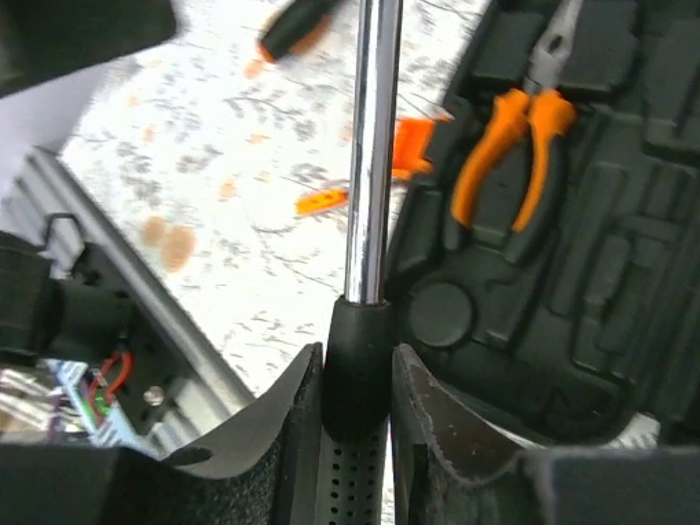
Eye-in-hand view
Looking at pixel x=447, y=351 and pixel x=193, y=223, the camera sits closer to pixel x=447, y=351.
For pixel x=465, y=15 versus pixel x=532, y=191, the deeper object is pixel x=465, y=15.
The camera is separated from pixel x=337, y=462 by 130 millimetres.
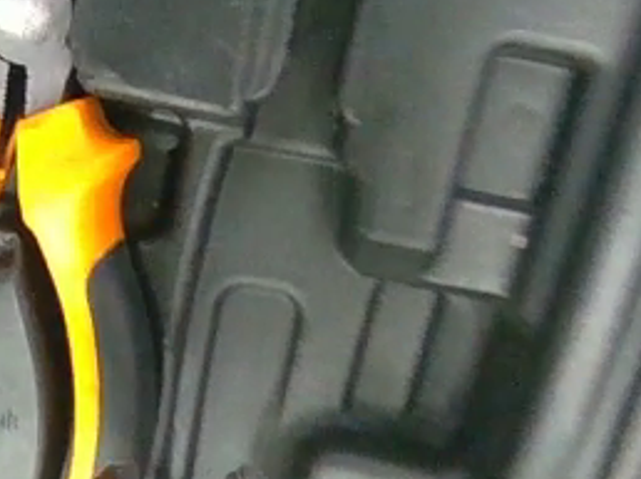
The camera is separated from pixel x=212, y=224 by 175 millimetres.
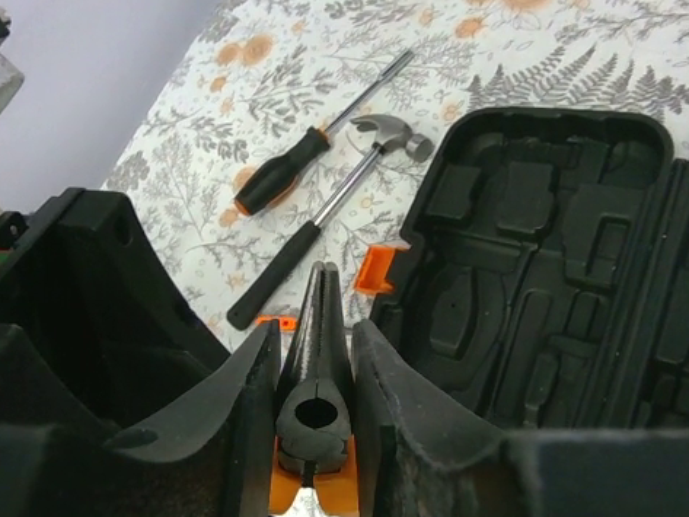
The camera is separated from pixel x=667, y=41 by 389 millimetres.
